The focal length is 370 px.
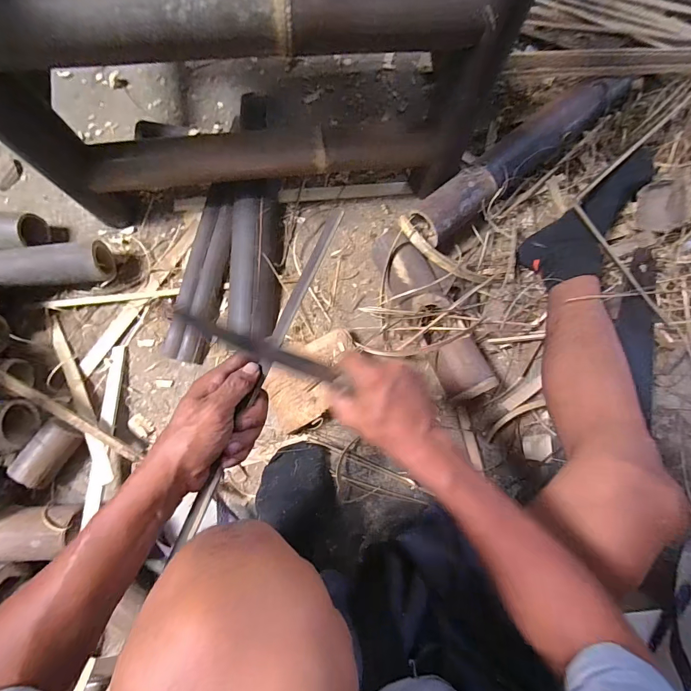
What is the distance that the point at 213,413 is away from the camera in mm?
320

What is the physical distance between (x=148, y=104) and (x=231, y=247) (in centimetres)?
35.0

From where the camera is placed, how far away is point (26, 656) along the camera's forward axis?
0.26 meters

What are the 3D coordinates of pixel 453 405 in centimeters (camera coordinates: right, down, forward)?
(18.3, 10.1, 61.3)

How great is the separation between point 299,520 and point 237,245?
45.7 cm

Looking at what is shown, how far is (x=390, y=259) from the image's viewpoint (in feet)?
2.01

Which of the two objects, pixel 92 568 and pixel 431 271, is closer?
pixel 92 568

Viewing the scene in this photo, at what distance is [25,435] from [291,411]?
0.42 metres

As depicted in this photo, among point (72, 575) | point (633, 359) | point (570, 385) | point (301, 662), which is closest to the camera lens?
point (301, 662)

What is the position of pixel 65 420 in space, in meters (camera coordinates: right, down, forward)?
(-0.412, 0.110, 0.543)

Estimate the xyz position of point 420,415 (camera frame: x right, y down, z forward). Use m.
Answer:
(0.074, 0.070, 0.359)

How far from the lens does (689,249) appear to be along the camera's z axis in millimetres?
562

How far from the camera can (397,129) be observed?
0.71 meters

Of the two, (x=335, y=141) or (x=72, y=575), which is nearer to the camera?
(x=72, y=575)

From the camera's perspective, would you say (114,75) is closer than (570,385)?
No

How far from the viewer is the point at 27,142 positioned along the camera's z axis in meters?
0.48

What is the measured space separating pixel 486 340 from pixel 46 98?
70.7 cm

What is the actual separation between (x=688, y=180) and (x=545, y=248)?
222mm

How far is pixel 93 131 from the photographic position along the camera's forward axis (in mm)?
699

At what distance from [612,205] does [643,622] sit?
0.61 m

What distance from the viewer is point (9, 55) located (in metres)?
0.43

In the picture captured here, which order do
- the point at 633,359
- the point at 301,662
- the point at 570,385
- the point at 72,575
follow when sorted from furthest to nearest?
the point at 633,359 > the point at 570,385 > the point at 72,575 > the point at 301,662

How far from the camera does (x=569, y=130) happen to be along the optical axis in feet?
2.09
